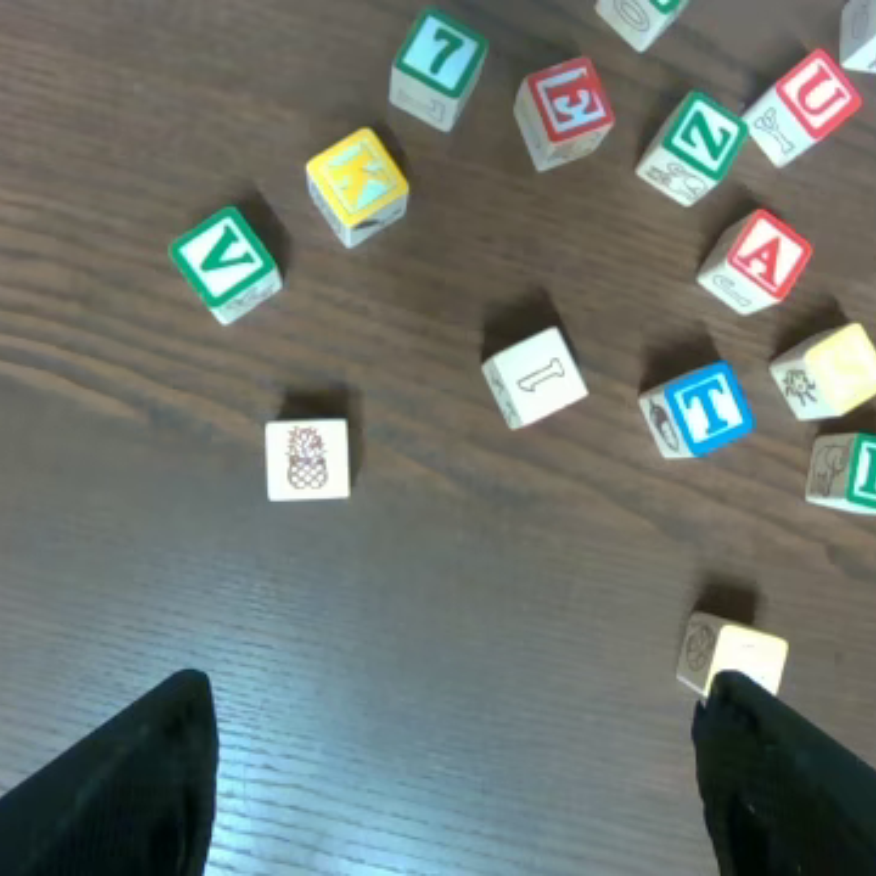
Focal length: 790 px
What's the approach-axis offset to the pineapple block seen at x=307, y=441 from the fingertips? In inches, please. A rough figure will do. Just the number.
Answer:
8
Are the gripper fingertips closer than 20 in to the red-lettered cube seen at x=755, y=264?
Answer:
yes
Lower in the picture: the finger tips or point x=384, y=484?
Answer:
the finger tips
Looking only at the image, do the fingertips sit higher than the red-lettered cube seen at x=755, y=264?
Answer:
no
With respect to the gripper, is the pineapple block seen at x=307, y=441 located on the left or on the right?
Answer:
left
